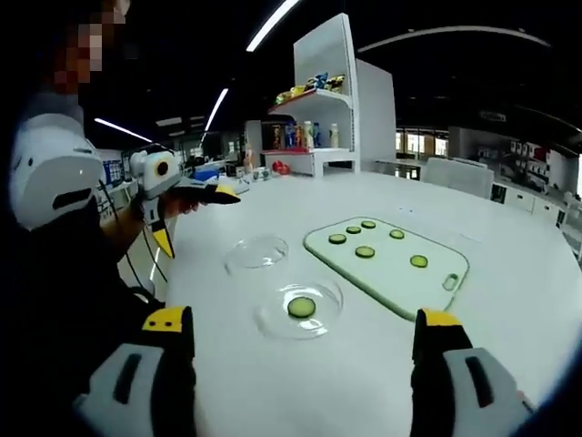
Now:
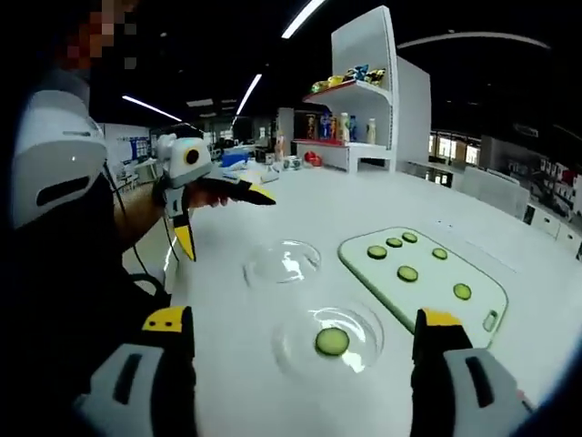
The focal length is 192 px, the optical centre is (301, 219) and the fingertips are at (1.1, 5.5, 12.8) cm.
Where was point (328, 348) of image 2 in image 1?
[299, 312]
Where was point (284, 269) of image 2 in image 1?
[257, 259]
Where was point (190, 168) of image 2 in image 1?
[162, 179]
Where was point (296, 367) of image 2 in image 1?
[274, 329]
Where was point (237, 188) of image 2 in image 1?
[205, 191]
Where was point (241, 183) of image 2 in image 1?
[208, 187]
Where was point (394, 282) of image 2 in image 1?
[352, 259]
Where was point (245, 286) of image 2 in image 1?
[226, 275]
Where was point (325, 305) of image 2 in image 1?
[293, 282]
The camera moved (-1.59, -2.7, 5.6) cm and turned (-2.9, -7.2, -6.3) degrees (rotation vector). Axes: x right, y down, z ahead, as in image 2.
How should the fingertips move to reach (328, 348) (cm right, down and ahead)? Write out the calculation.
In image 1: (299, 312)
Lens distortion: too large to triangulate
Estimated depth ≈ 15.1 cm
Right of the camera ≈ 2.6 cm
Down from the camera ≈ 12.2 cm
Offset = (right, down, depth) - fingertips = (2.6, 12.2, 15.1) - (1.1, 5.5, 12.8) = (1.5, 6.7, 2.3) cm
Between the fingers? no
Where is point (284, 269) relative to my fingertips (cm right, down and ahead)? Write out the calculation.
In image 1: (257, 259)
Lens distortion: small
Without the rotation = (257, 259) rotated by (2.9, 7.2, 6.3) degrees = (279, 245)
Parallax in y = 245 - 269 = -24 px
Pixels from centre = 245 - 219 = 26 px
Depth = (focal length · move down - pixels from centre · move ahead) / parallax = (192 · (-2.7) - 26 · 5.6) / (-24) = (-518.4 - 145.6) / (-24) = -664 / (-24) = 27.7 cm
Right of the camera ≈ -2.5 cm
Down from the camera ≈ 7.5 cm
Offset = (right, down, depth) - fingertips = (-2.5, 7.5, 27.7) - (1.1, 5.5, 12.8) = (-3.6, 2.0, 14.9) cm
Between the fingers? no
